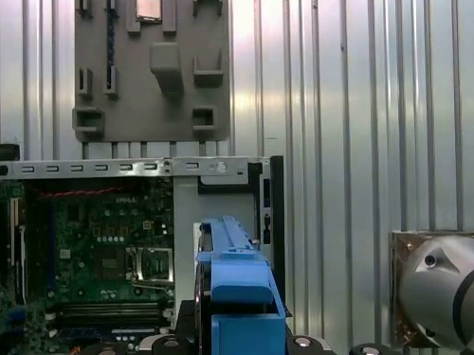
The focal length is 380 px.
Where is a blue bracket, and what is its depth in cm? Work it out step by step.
Position in the image: (248, 337)
Edge pixels: (212, 310), (282, 303)
Size in the image = √((282 - 212)² + (310 - 303)²) = 70 px
Real size ≈ 2.2 cm
Distance = focal length × real size / size in the image = 380 × 2.2 / 70 = 11.9 cm
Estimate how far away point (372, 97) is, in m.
0.52
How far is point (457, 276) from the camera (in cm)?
43.5
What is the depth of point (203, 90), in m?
0.51
